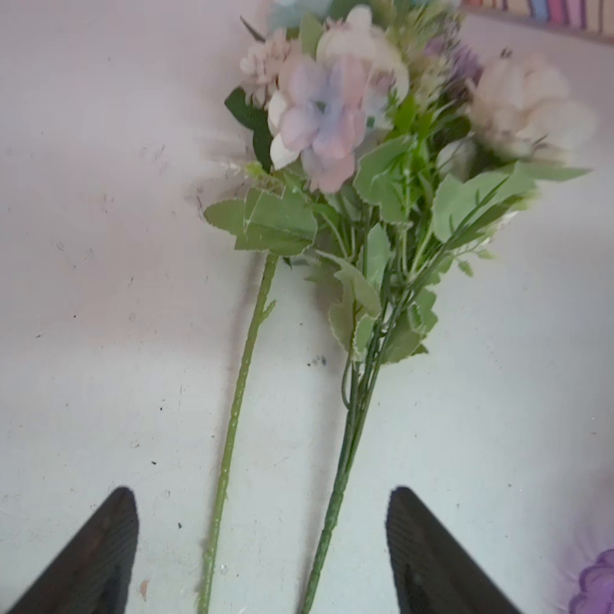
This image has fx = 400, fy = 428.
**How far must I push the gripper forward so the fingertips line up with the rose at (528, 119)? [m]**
About 0.113 m.

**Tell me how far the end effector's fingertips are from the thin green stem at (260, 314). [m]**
I'd put it at 0.145 m.

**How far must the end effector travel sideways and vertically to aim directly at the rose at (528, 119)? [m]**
You'd go 0.112 m to the right and 0.072 m up.

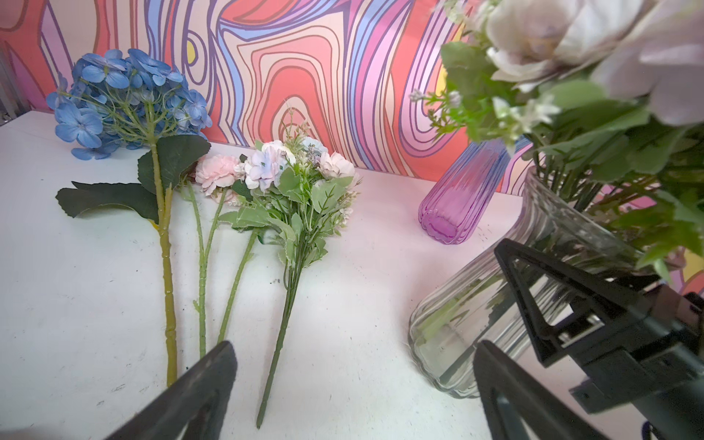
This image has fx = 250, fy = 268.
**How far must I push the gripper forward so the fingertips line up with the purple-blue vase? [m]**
About 0.324 m.

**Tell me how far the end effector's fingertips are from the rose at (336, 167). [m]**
I'd put it at 0.238 m.

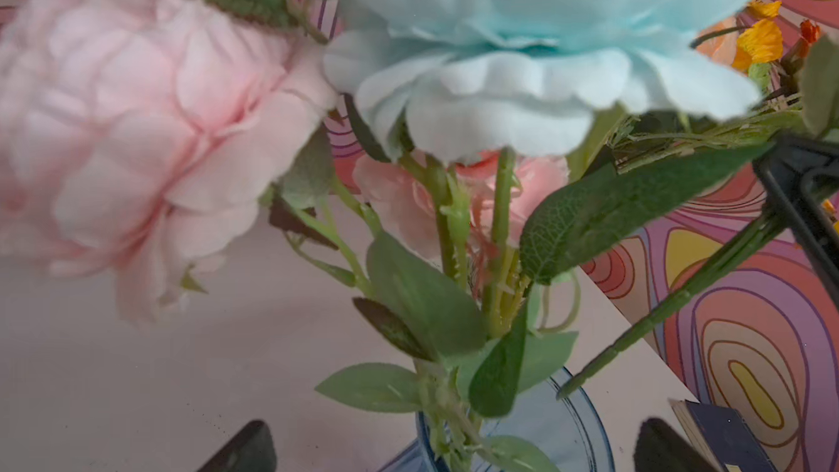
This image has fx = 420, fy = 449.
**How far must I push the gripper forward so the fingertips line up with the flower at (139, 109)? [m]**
About 0.008 m.

